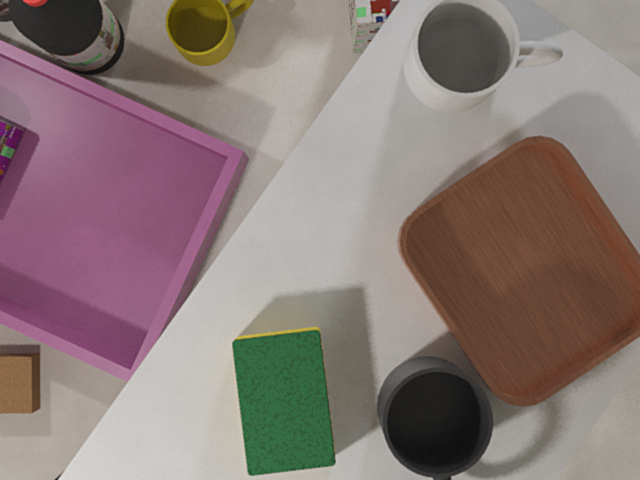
### Am I right that the mug at <203, 28> is closer to the camera than the sponge at <283, 401>, or not? Yes or no?
No.

### Looking at this photo, what's the depth of the tray at <526, 270>?
0.92 m.

### Compute the depth of point <361, 33> in camera coordinates.
1.41 m.

### How far does the camera sit from point <76, 271>?
1.55 m.

